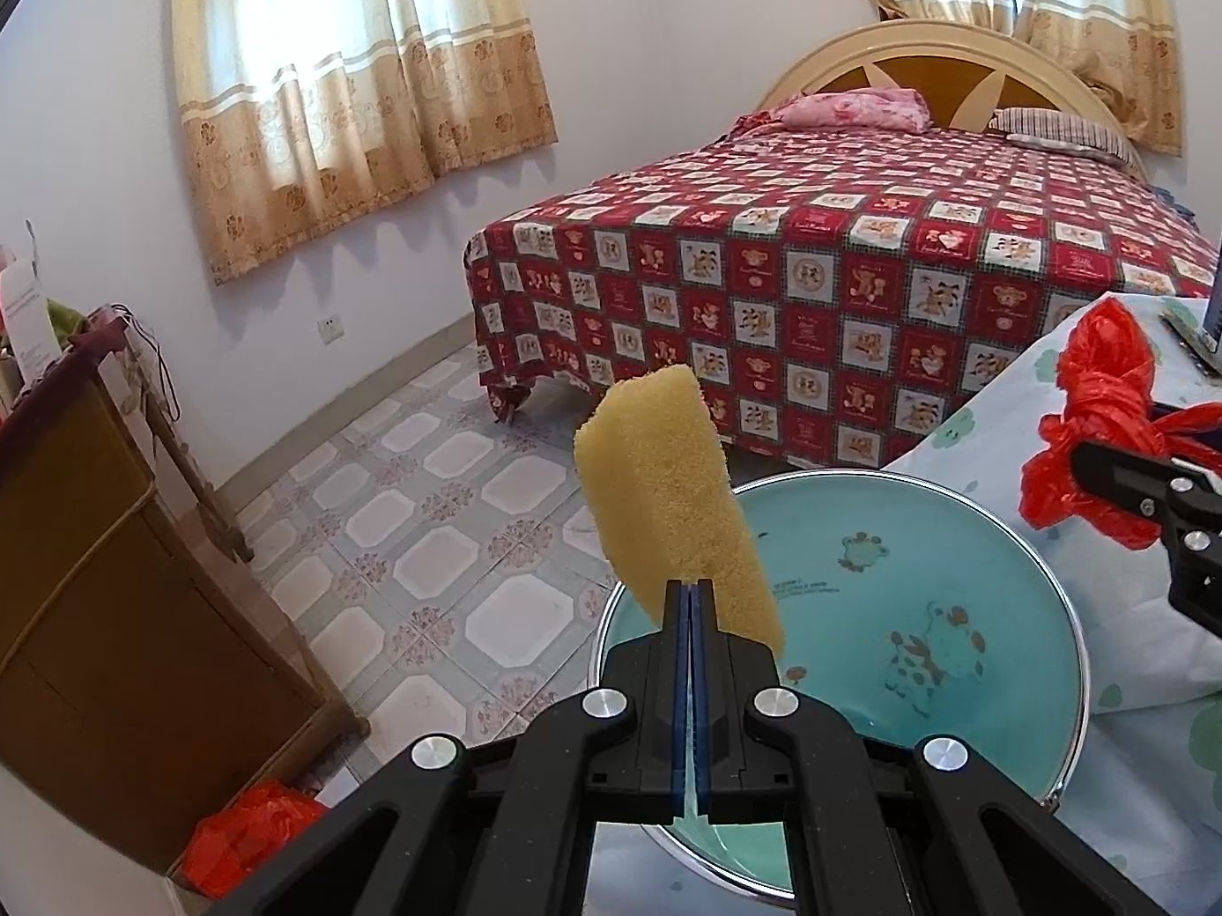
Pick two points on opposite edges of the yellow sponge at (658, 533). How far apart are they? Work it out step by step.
Physical span ≈ 3.5 cm
Opposite edges: (605, 553), (739, 505)
Span in the image = √((739 − 605)² + (553 − 505)²) = 142 px
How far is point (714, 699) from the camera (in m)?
0.08
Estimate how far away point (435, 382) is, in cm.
186.5
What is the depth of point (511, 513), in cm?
123.6
